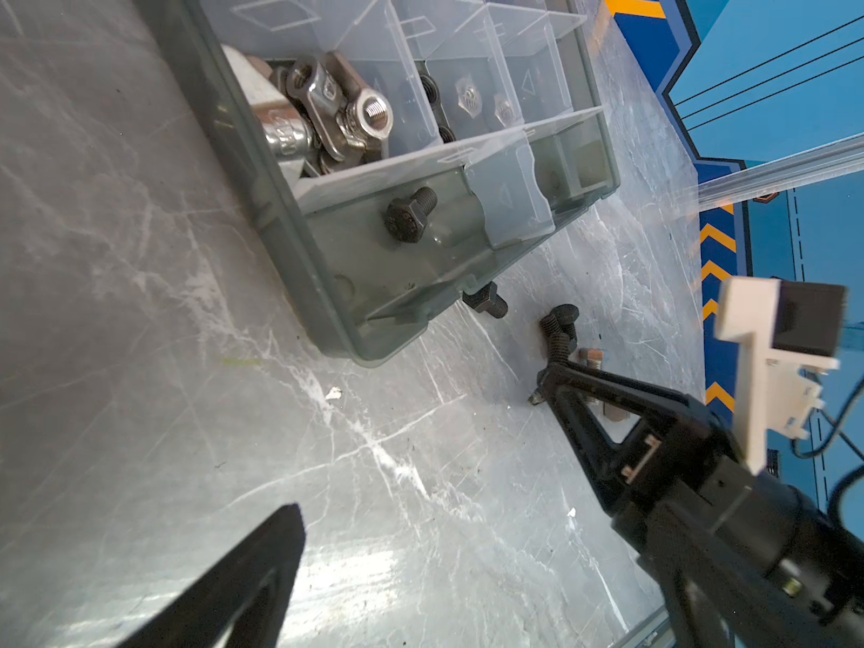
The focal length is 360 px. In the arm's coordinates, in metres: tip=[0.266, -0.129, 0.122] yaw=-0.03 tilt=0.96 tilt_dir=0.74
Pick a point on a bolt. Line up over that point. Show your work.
Bolt: at (407, 212)
Going straight down, the gripper lands at: (304, 460)
Error right in the picture: about 0.036 m
Error up in the picture: about 0.117 m
Picture right, in the arm's axes = (cos(yaw), sin(yaw)) = (cos(-0.03), sin(-0.03)) = (1.000, -0.030)
Picture up, in the arm's axes = (-sin(yaw), cos(yaw)) = (0.030, 1.000)
Move = error right * picture right + error up * picture up = 0.036 * (1.000, -0.030) + 0.117 * (0.030, 1.000) = (0.040, 0.116) m
Target = tip + move = (0.266, -0.129) + (0.040, 0.116) = (0.306, -0.013) m
Length of the move = sqrt(0.040^2 + 0.116^2) = 0.123 m
Lined up before the move (within 0.02 m)? 0.123 >= 0.02, so no
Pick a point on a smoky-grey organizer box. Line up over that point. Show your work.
Smoky-grey organizer box: at (526, 169)
Going straight down, the gripper lands at: (304, 460)
Error right in the picture: about 0.101 m
Error up in the picture: about 0.154 m
Picture right, in the arm's axes = (cos(yaw), sin(yaw)) = (cos(-0.03), sin(-0.03)) = (1.000, -0.030)
Picture up, in the arm's axes = (-sin(yaw), cos(yaw)) = (0.030, 1.000)
Move = error right * picture right + error up * picture up = 0.101 * (1.000, -0.030) + 0.154 * (0.030, 1.000) = (0.106, 0.151) m
Target = tip + move = (0.266, -0.129) + (0.106, 0.151) = (0.372, 0.022) m
Length of the move = sqrt(0.106^2 + 0.151^2) = 0.184 m
Lined up before the move (within 0.02 m)? 0.184 >= 0.02, so no
